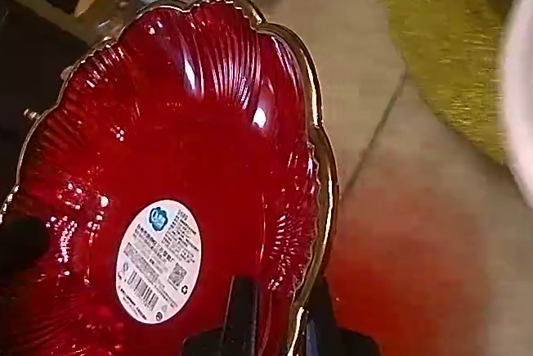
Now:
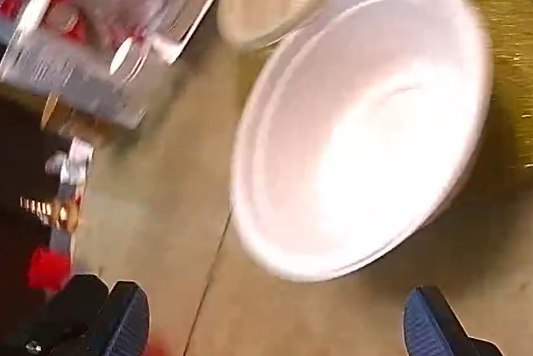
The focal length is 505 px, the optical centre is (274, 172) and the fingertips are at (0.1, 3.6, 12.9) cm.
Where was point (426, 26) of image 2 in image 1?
out of view
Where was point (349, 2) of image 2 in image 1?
out of view
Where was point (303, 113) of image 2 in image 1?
out of view
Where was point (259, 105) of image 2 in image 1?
out of view
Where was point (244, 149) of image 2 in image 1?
[522, 45]
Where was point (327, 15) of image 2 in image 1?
out of view
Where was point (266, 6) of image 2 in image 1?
out of view
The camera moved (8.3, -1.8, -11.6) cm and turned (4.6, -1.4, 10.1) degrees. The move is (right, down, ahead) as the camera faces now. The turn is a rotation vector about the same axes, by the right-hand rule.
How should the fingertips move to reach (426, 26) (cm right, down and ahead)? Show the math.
In image 1: out of view, so can't triangulate
Estimated depth ≈ 19.9 cm
Right of the camera ≈ 6.4 cm
Down from the camera ≈ -6.1 cm
Offset = (right, down, depth) - fingertips = (6.4, -6.1, 19.9) - (0.1, 3.6, 12.9) = (6.3, -9.7, 7.0) cm
Between the fingers? no
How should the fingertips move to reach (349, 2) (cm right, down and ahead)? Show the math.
In image 1: out of view, so can't triangulate
Estimated depth ≈ 22.3 cm
Right of the camera ≈ 3.5 cm
Down from the camera ≈ -7.9 cm
Offset = (right, down, depth) - fingertips = (3.5, -7.9, 22.3) - (0.1, 3.6, 12.9) = (3.4, -11.5, 9.4) cm
Between the fingers? no
